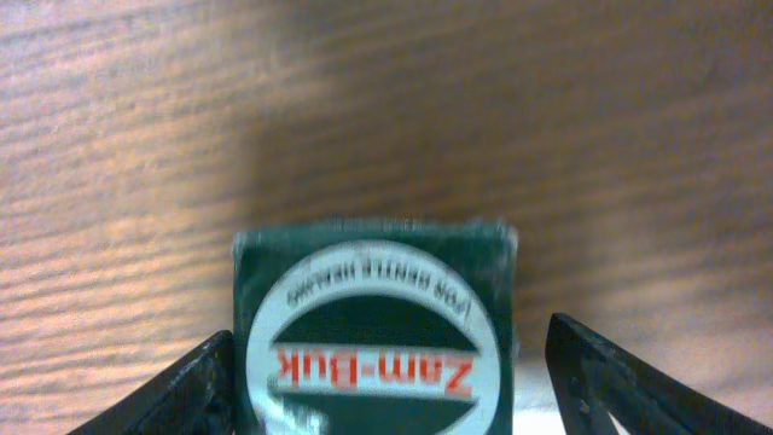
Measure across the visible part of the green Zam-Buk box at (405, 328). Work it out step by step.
Physical span: about 5.5 cm
Opposite edges: (234, 328), (512, 328)
Span in pixels = 512 - 234 = 278 px
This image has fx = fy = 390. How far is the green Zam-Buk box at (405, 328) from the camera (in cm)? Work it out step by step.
Distance from the camera = focal length * physical span / span in pixels = 390 * 5.5 / 278 = 7.7 cm
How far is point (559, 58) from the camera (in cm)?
10.5
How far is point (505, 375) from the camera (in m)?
0.073
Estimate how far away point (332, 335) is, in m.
0.075
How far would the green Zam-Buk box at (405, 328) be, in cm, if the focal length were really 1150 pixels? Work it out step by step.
Distance from the camera = focal length * physical span / span in pixels = 1150 * 5.5 / 278 = 22.8 cm
